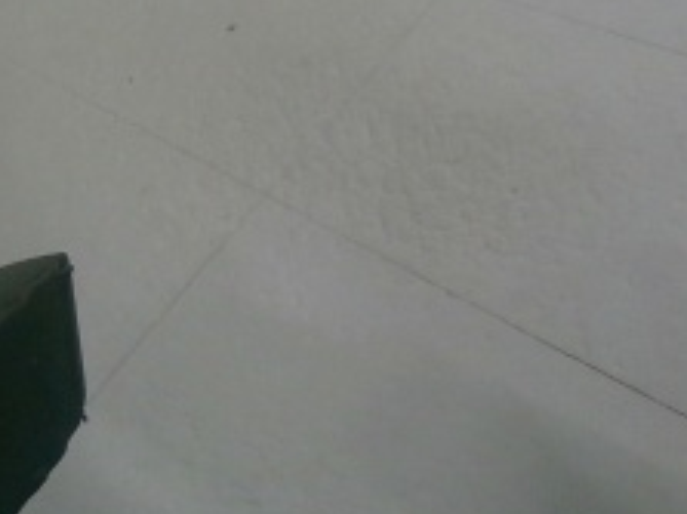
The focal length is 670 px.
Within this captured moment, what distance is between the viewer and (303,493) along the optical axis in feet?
0.443

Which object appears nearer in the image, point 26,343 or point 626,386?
point 26,343

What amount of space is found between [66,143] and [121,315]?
6.3cm

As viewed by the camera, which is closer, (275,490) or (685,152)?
(275,490)

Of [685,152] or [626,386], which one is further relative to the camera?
[685,152]

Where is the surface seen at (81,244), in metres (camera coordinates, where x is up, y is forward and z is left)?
(0.003, 0.174, 0.068)

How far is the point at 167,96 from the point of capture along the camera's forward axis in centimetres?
19.7

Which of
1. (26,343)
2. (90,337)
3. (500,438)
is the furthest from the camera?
(90,337)

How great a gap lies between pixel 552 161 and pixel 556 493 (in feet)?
0.261

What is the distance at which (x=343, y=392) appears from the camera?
0.144 meters

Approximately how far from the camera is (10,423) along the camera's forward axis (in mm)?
75

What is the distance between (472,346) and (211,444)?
6.0cm

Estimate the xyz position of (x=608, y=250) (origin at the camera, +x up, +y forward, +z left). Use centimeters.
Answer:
(0.1, 15.2, -6.0)

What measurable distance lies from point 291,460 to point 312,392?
0.048 ft

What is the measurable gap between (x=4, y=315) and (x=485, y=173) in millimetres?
122

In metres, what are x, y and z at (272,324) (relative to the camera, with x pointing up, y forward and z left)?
(-0.015, 0.155, 0.016)

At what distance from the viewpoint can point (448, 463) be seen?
0.134 m

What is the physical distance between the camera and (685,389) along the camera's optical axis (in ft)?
0.441

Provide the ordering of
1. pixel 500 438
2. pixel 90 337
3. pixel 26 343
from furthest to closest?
1. pixel 90 337
2. pixel 500 438
3. pixel 26 343

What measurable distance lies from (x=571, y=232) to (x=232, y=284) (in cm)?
8.1

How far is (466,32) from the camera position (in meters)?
0.194

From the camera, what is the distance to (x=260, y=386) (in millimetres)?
148

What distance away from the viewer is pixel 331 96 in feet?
0.616
